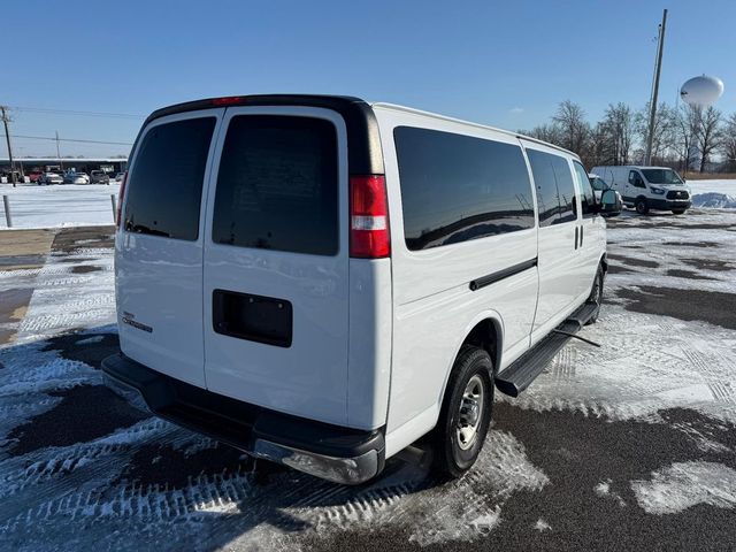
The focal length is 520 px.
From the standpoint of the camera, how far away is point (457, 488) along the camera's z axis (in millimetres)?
3174

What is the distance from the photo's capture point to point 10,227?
17.0 metres

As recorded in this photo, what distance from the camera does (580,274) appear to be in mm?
5488

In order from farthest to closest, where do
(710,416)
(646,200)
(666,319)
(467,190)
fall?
1. (646,200)
2. (666,319)
3. (710,416)
4. (467,190)

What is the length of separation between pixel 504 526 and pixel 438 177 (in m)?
1.95

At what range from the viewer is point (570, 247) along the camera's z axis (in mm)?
4980

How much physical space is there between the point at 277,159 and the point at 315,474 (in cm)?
150

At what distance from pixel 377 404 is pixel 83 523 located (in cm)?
181

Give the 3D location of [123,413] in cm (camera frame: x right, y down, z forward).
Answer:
(-194, 109, 409)

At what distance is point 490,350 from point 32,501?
117 inches

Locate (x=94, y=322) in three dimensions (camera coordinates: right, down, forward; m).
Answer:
(-3.38, 0.58, 6.37)

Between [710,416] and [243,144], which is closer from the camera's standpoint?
[243,144]

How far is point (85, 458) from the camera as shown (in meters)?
3.44

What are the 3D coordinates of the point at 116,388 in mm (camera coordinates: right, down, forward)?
(-1578, 704, 3234)

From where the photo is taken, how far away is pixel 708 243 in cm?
1491

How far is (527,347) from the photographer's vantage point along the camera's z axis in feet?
13.9

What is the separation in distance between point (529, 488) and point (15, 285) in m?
8.74

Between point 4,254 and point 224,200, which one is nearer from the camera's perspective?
point 224,200

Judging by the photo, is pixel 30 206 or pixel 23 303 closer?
pixel 23 303

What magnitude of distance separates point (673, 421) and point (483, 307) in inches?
85.2

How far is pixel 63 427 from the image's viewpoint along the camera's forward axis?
383cm

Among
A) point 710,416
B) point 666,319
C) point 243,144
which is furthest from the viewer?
point 666,319

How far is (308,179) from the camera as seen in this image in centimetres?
240
